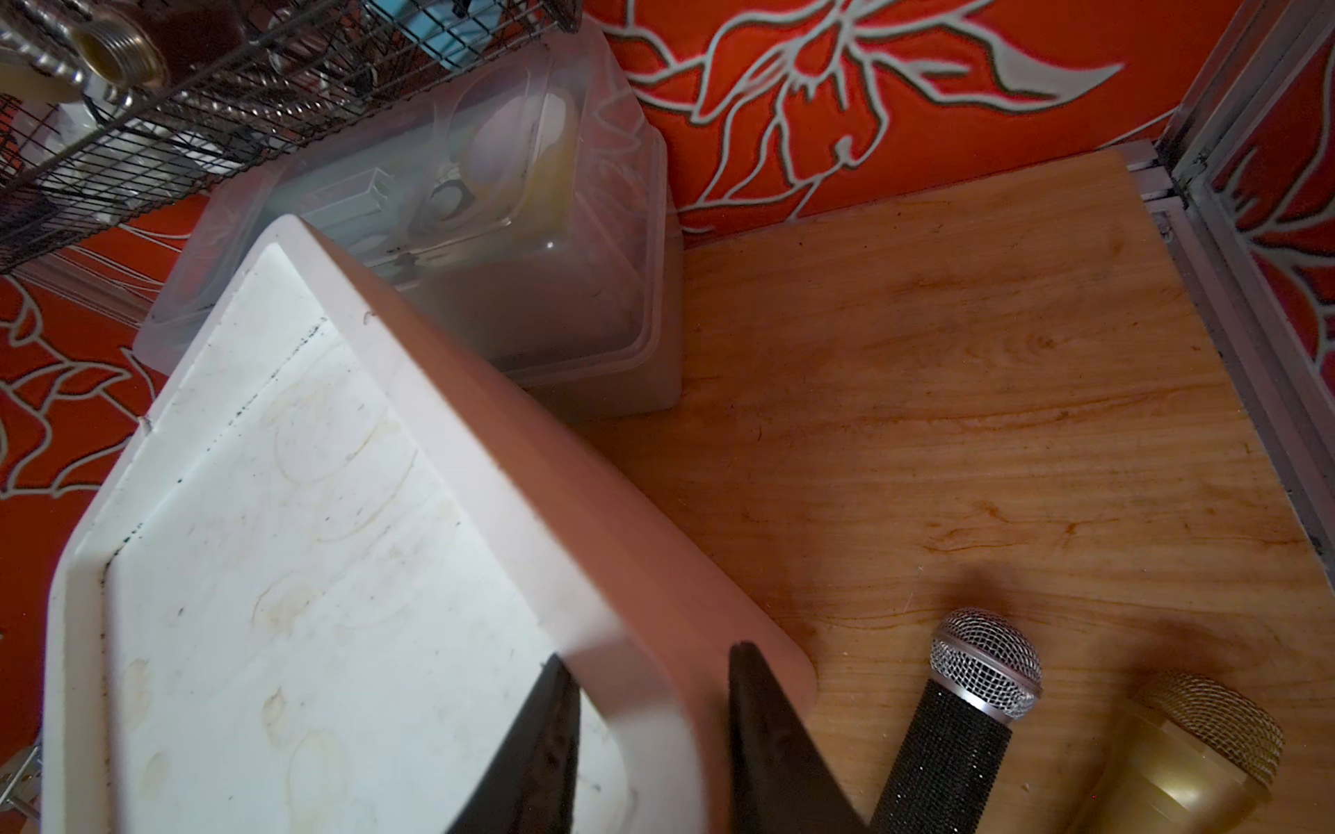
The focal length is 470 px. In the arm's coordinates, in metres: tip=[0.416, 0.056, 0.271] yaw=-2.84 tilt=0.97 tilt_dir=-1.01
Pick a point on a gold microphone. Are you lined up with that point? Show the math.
Gold microphone: at (1183, 757)
Where the gripper would land if lowered straight down: (657, 674)
Offset right in the picture ≈ 0.171 m
Offset up in the picture ≈ -0.033 m
Picture right, in the arm's axes = (cos(yaw), sin(yaw)) = (cos(-2.84), sin(-2.84)) = (-0.955, -0.297)
Picture up, in the arm's axes = (-sin(yaw), cos(yaw)) = (0.297, -0.955)
Move = offset right * picture right + offset up * picture up = 0.171 * (-0.955, -0.297) + (-0.033) * (0.297, -0.955) = (-0.173, -0.019) m
Goal = tip + move = (0.416, 0.056) + (-0.173, -0.019) = (0.243, 0.037) m
Distance to move = sqrt((-0.173)^2 + (-0.019)^2) = 0.174 m
Lined up (within 0.02 m)? 0.174 >= 0.02, so no
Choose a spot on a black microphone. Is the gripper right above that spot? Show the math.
Black microphone: at (952, 728)
Where the gripper would land if lowered straight down: (657, 674)
Offset right in the picture ≈ 0.083 m
Offset up in the picture ≈ -0.027 m
Picture right, in the arm's axes = (cos(yaw), sin(yaw)) = (cos(-2.84), sin(-2.84)) = (-0.955, -0.297)
Picture up, in the arm's axes = (-sin(yaw), cos(yaw)) = (0.297, -0.955)
Move = offset right * picture right + offset up * picture up = 0.083 * (-0.955, -0.297) + (-0.027) * (0.297, -0.955) = (-0.087, 0.001) m
Goal = tip + move = (0.416, 0.056) + (-0.087, 0.001) = (0.329, 0.057) m
Distance to move = sqrt((-0.087)^2 + 0.001^2) = 0.087 m
Lined up (within 0.02 m)? 0.087 >= 0.02, so no
